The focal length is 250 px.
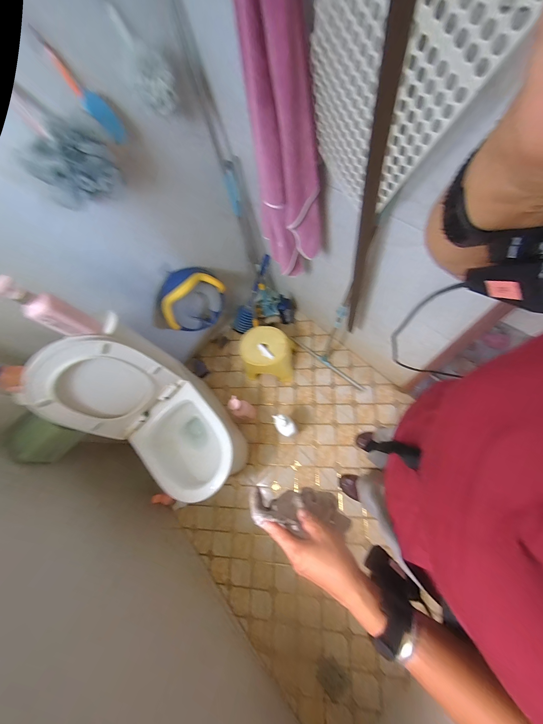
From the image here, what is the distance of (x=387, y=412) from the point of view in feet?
4.098

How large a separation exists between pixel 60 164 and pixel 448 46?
2.478ft

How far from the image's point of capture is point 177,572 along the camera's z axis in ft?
3.608

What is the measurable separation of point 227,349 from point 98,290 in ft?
2.444

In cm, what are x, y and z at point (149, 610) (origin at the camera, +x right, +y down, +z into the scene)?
(-44.7, 91.5, 90.5)

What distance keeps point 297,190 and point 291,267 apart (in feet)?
1.033

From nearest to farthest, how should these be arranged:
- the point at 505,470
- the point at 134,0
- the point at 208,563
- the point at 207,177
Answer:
the point at 505,470 < the point at 134,0 < the point at 207,177 < the point at 208,563

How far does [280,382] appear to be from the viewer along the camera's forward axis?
140.3 cm

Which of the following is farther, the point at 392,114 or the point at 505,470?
the point at 392,114

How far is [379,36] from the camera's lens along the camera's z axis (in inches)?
13.40

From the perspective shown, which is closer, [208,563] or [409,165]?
[409,165]

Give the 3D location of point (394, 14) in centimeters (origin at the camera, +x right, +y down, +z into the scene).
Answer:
(15.6, -44.2, 31.3)

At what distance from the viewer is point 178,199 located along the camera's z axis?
89.3 centimetres

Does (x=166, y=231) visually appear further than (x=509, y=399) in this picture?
Yes

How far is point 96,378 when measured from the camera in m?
0.832

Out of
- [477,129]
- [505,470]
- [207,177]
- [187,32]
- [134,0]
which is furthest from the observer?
[207,177]

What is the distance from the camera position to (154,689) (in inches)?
28.09

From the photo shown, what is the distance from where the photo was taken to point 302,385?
54.22 inches

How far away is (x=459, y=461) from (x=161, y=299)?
3.887ft

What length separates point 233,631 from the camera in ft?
3.409

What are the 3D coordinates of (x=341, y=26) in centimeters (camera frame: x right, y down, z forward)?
(10.6, -50.4, 36.9)

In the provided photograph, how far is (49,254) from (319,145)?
86.3 centimetres

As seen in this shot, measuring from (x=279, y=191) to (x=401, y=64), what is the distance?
1.017 feet
